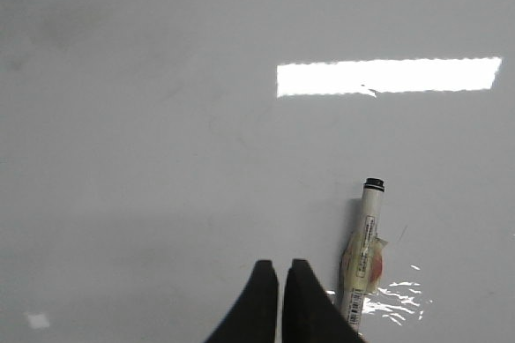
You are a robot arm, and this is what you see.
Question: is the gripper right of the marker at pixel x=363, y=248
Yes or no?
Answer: no

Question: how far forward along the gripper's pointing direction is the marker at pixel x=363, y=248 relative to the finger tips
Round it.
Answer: 7 inches

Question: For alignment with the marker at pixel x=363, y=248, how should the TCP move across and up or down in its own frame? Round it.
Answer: right by 2 inches and down by 4 inches

